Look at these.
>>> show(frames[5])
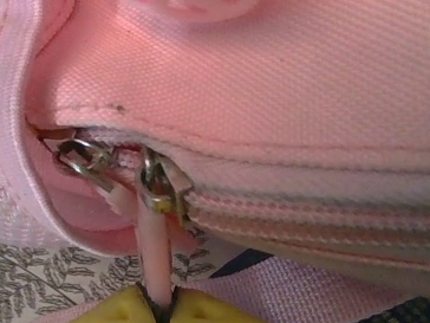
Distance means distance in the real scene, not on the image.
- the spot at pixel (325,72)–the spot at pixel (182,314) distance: 47 millimetres
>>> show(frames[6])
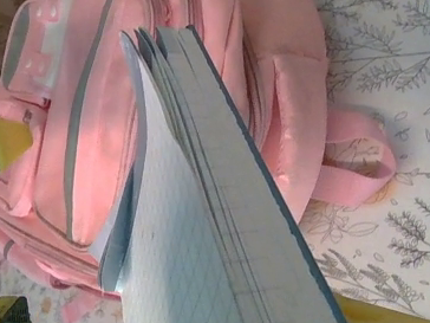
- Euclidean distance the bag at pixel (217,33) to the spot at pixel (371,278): 187 millimetres
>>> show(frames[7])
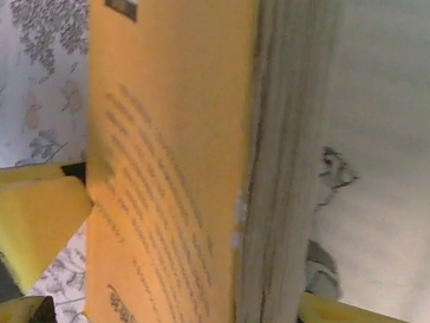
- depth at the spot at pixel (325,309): 85 millimetres
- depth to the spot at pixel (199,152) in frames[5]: 73 millimetres
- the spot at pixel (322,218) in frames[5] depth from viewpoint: 77 millimetres
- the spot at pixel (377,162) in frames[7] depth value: 126 millimetres
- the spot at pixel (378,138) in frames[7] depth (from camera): 124 millimetres
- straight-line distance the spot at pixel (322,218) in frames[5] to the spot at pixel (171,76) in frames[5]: 33 millimetres
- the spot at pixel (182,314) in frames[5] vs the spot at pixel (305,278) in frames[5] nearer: The spot at pixel (182,314) in frames[5]
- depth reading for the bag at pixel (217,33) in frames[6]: 304 millimetres
